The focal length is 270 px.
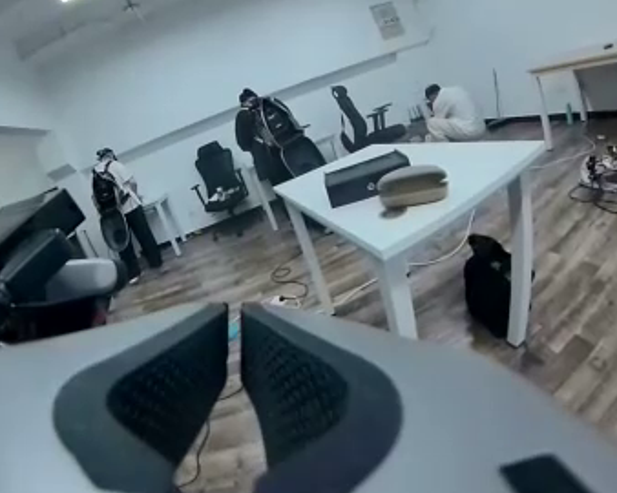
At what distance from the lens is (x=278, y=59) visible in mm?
3029

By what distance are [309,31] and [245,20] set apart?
896 mm

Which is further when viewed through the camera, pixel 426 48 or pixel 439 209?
pixel 426 48

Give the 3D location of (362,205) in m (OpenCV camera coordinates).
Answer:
(0.147, -0.106, 0.762)

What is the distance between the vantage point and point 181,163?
3.20m

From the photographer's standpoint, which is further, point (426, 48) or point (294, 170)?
point (426, 48)

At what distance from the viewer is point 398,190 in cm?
65.6

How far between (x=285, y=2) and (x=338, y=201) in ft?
11.97

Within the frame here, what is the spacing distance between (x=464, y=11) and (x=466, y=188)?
4043 mm

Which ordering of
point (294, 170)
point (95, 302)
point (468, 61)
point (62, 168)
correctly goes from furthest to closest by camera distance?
point (468, 61) > point (62, 168) > point (294, 170) > point (95, 302)

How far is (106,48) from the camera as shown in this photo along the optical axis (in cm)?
225.3

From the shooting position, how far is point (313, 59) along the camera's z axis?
10.400ft

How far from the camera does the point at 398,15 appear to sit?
10.869 feet

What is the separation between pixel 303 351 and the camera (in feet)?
0.29

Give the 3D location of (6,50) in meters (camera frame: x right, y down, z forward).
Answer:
(-3.407, -2.061, 1.366)

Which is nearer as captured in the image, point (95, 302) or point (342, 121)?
point (95, 302)

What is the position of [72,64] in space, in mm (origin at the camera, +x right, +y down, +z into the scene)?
(-3024, -2245, 2168)

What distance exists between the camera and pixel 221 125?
318.0cm

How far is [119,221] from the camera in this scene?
2574mm

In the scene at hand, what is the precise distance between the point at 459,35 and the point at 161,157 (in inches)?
179.05

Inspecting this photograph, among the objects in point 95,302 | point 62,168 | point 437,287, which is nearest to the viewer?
point 95,302

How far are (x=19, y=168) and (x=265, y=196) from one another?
3.44 m

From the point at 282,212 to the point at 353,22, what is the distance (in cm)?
288.7
